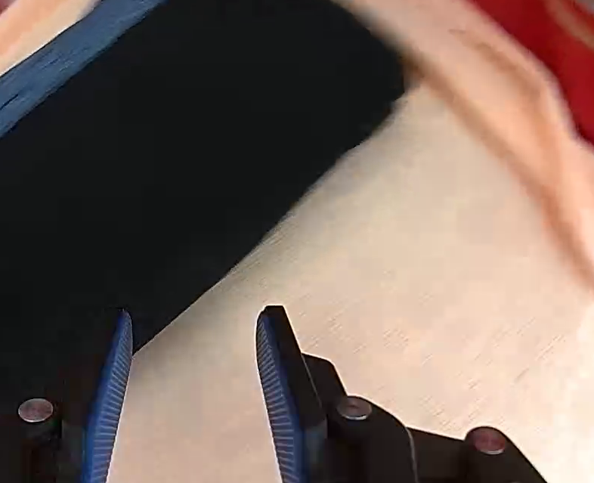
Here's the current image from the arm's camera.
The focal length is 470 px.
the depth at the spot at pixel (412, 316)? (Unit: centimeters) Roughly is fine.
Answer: About 14 centimeters from the camera.
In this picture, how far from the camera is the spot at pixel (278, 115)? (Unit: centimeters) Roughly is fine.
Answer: I'd estimate 16 centimeters.
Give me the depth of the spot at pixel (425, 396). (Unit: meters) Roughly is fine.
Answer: Maybe 0.14 meters.
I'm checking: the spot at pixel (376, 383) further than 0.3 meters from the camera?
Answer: No.
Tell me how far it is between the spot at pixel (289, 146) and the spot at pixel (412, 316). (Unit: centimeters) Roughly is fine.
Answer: roughly 7 centimeters
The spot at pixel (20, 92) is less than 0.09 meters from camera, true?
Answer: No.
